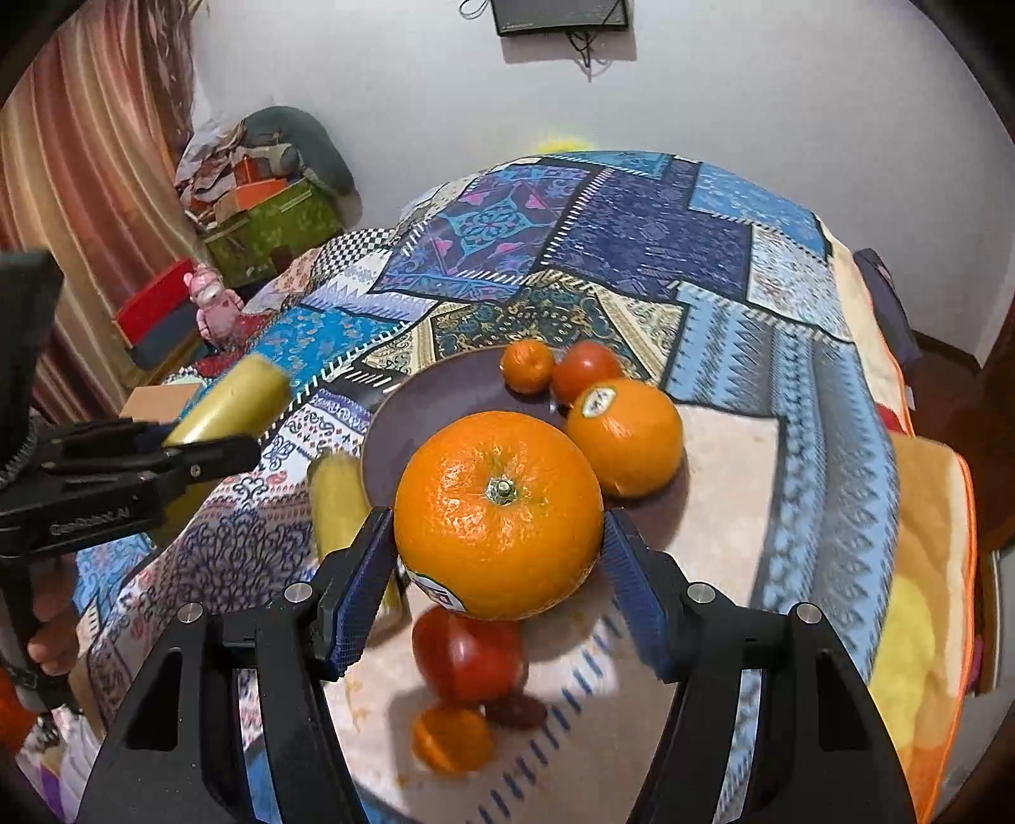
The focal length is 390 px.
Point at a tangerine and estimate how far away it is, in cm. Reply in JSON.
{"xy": [498, 502], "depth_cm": 9.7}
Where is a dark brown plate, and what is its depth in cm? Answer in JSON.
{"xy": [463, 385], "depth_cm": 27.8}
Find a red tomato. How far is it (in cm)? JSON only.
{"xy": [467, 659], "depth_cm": 12.9}
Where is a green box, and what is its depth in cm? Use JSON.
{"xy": [297, 218], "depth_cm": 123.4}
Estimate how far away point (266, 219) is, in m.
1.110
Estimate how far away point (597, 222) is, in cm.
38.2
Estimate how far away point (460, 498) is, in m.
0.098
